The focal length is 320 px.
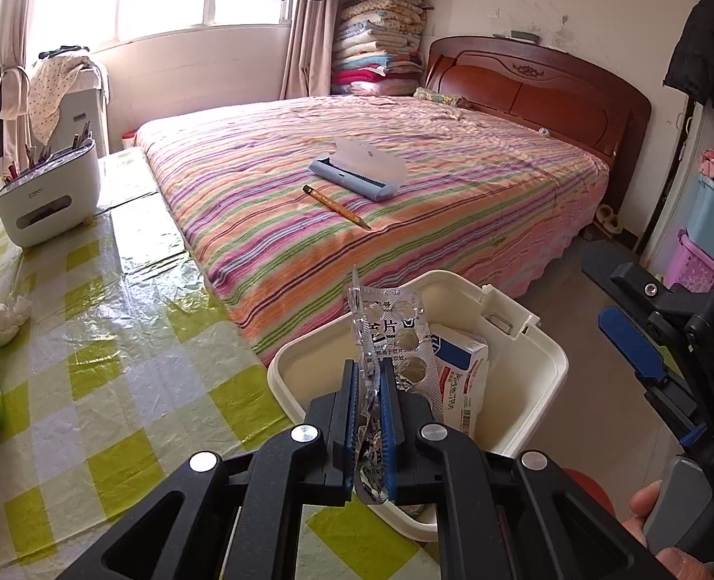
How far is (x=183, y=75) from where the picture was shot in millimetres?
1864

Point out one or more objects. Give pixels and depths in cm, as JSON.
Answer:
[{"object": "white bin", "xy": [546, 368], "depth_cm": 25.9}, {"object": "crumpled blister pack", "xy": [393, 337], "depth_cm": 14.1}]

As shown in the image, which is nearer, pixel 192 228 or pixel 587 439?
pixel 192 228

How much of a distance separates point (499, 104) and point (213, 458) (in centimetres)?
233.0

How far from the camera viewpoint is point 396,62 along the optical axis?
207.8cm

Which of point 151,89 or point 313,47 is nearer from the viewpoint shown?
point 151,89

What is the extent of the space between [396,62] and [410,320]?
2.65 meters

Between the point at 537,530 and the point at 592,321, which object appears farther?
the point at 592,321

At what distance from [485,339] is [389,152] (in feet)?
1.66

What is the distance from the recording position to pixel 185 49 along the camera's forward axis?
1.73 m

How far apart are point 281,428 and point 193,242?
0.31 meters

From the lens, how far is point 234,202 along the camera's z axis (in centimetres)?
42.8

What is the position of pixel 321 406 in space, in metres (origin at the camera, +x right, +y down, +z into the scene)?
(-0.010, 0.034, 0.090)

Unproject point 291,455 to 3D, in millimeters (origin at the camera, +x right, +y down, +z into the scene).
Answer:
(-15, 38, 67)

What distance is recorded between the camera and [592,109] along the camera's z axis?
1.31m

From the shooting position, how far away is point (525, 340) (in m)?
0.28

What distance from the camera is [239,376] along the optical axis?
21.6 centimetres

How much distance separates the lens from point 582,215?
1.16m
